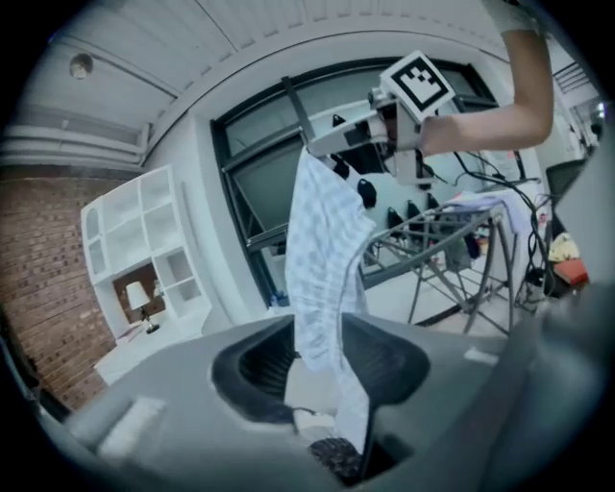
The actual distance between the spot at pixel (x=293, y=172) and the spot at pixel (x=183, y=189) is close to 1034 millimeters.
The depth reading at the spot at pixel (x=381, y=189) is 1125 millimeters.
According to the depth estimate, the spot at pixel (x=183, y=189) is 1005 millimeters from the camera.
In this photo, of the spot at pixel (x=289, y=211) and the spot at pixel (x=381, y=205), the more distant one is the spot at pixel (x=289, y=211).
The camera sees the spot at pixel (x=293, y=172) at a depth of 1281 millimeters.
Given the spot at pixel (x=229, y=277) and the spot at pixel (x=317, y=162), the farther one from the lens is the spot at pixel (x=229, y=277).
